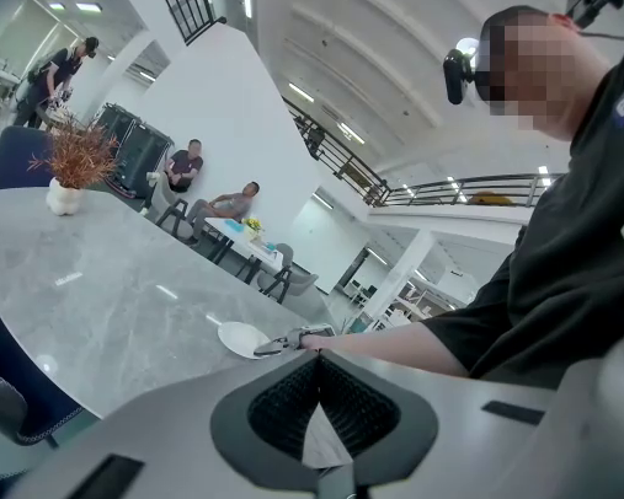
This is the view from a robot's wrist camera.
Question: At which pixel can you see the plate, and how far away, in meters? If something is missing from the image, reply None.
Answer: (240, 338), 0.46 meters

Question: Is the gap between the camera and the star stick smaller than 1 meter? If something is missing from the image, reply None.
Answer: None

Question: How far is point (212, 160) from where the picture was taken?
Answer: Approximately 2.80 meters.

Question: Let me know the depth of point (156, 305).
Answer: Approximately 0.35 meters.

